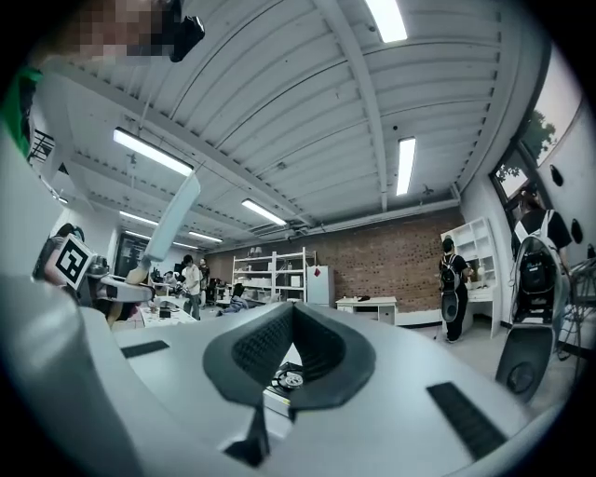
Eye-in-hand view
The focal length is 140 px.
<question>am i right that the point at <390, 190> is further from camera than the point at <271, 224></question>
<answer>No.</answer>
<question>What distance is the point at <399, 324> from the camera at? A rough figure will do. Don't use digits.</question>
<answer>Two hundred thirty-eight centimetres.</answer>
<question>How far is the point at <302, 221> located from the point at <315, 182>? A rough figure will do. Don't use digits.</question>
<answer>One hundred sixty-five centimetres.</answer>
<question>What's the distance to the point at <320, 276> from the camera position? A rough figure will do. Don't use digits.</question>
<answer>Three hundred twelve centimetres.</answer>
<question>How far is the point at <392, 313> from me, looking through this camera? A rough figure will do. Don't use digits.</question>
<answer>Two hundred thirty-seven centimetres.</answer>
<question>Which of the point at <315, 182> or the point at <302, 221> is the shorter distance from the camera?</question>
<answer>The point at <315, 182>.</answer>
